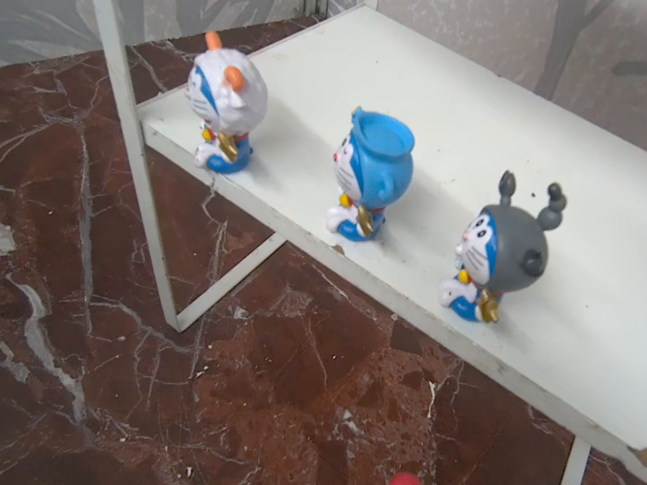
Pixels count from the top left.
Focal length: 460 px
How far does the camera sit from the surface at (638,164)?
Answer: 10.1 inches
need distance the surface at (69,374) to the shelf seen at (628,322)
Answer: 12.7 inches
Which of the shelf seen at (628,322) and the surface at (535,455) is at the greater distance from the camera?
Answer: the surface at (535,455)
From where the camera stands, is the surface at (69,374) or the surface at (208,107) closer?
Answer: the surface at (208,107)
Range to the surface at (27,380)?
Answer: 12.2 inches
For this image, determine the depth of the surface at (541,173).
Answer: 9.4 inches
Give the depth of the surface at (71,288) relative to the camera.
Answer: 14.1 inches
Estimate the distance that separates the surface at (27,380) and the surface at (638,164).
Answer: 15.5 inches
